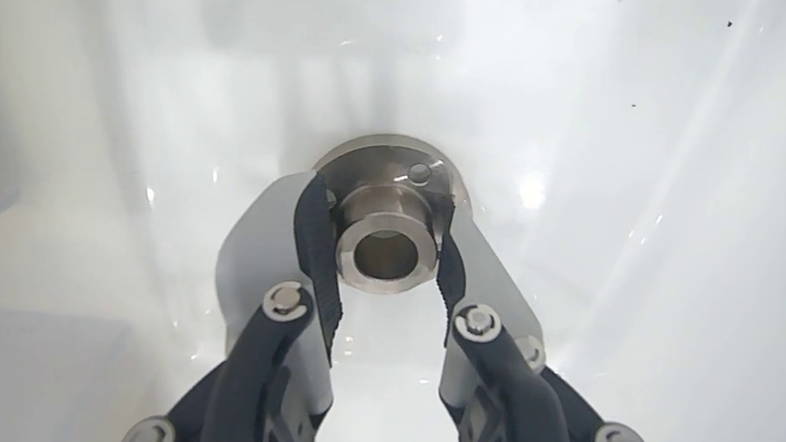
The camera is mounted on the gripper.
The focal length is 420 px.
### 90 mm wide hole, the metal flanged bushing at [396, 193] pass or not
Yep

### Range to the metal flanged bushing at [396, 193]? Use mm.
Around 121 mm

